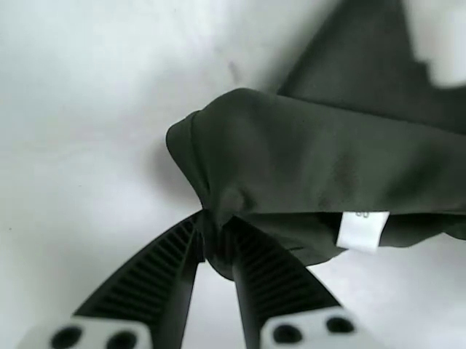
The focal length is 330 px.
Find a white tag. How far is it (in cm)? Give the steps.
Location: (361, 230)
Endpoints: (340, 226), (380, 232)
Apparent size = sqrt((380 - 340)^2 + (232 - 226)^2) = 40 px
Actual size: about 2.0 cm
Depth = focal length * actual size / apparent size = 330 * 2.0 / 40 = 16.5 cm
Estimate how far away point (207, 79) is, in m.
0.17
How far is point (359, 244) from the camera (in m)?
0.17
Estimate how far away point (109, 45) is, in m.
0.16
